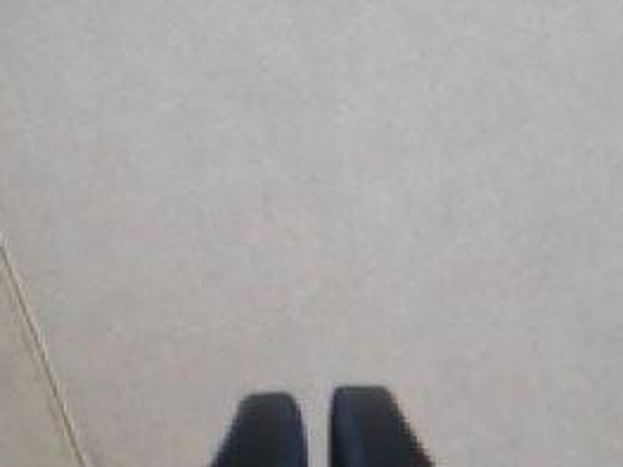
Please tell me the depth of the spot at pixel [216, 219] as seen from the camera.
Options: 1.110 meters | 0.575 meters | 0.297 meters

0.297 meters

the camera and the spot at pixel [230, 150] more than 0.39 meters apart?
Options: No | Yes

No

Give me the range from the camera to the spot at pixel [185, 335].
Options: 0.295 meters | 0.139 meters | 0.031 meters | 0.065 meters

0.295 meters

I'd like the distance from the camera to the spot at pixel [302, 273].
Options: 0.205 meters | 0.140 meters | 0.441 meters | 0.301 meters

0.301 meters

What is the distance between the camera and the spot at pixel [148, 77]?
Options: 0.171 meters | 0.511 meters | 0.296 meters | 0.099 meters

0.296 meters

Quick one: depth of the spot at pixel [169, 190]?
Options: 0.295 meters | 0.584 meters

0.295 meters

